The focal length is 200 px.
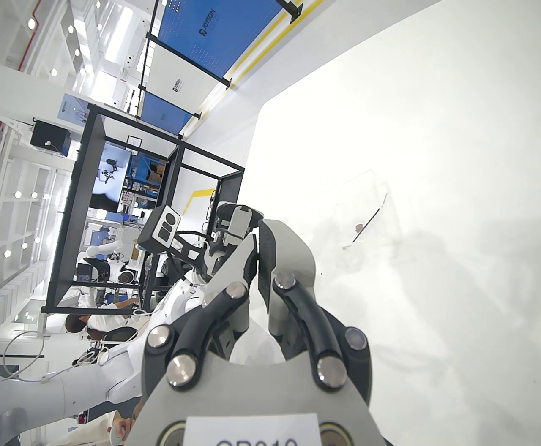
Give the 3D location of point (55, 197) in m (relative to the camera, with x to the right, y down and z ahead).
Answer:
(-4.575, -0.743, 4.124)

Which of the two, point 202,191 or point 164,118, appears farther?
point 164,118

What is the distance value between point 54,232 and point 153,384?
618.7cm

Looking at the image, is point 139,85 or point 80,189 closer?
point 80,189

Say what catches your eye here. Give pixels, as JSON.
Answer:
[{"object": "clear bag", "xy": [363, 199]}]

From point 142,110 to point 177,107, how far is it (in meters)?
0.821

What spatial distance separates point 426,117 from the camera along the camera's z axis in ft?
0.839

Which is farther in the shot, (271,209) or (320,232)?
(271,209)

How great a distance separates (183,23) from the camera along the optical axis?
94.05 inches

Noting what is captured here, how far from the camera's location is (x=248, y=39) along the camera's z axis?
262.2 centimetres

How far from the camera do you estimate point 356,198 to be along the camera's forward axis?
32.1cm

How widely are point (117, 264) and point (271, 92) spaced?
2484 millimetres

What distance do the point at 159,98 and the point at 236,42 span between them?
7.165 feet

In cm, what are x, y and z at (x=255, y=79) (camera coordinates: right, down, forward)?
(-15.0, -212.3, 270.9)

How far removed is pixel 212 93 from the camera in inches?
151.22

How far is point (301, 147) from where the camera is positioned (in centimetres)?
45.8

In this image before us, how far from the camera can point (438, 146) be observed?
23.9 cm

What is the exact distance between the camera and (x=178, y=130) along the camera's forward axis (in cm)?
465.2
